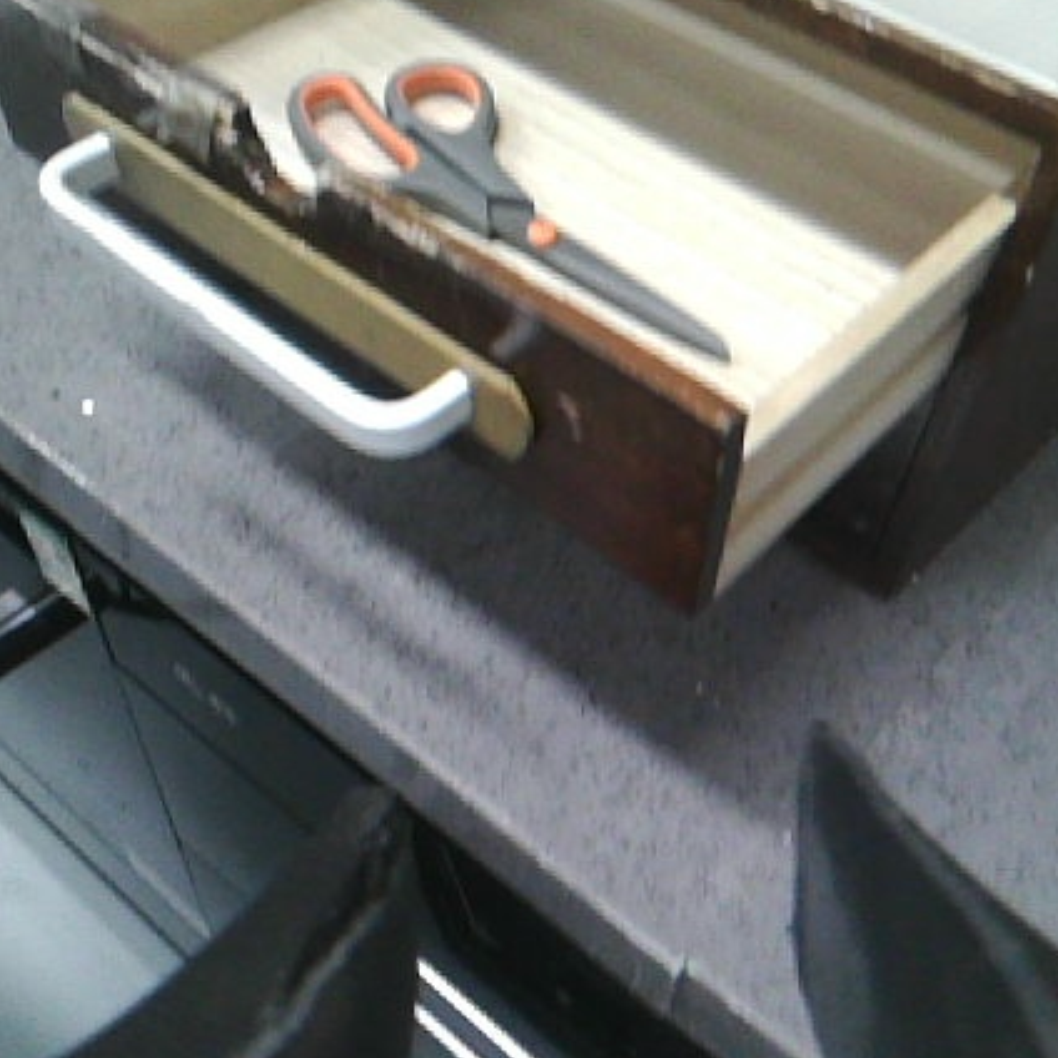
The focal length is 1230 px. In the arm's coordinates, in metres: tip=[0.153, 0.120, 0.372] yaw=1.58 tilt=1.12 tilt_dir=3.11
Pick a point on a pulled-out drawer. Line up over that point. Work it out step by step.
Pulled-out drawer: at (622, 460)
Where the gripper would land: below the image
Gap right in the image ≈ 0.012 m
Gap up in the image ≈ 0.172 m
Image right, in the arm's axes = (cos(yaw), sin(yaw)) = (cos(1.58), sin(1.58)) = (-0.009, 1.000)
Image up, in the arm's axes = (-sin(yaw), cos(yaw)) = (-1.000, -0.009)
Move = gap right * image right + gap up * image up = 0.012 * (-0.009, 1.000) + 0.172 * (-1.000, -0.009) = (-0.172, 0.010) m
New position = tip + move = (0.153, 0.120) + (-0.172, 0.010) = (-0.019, 0.130) m
Length of the move = sqrt((-0.172)^2 + 0.010^2) = 0.172 m
Lined up to begin with (within 0.02 m)? 0.172 >= 0.02, so no
